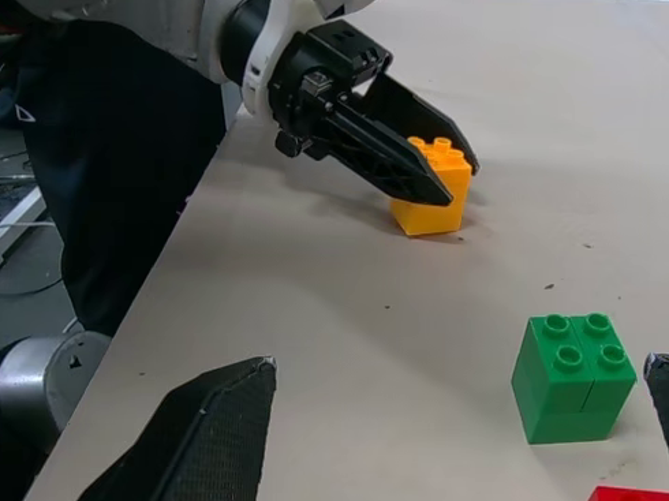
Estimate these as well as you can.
Can I get the width of the green cube located at (x=574, y=376) in centimeters? Leave out the unit.
Answer: 4.0
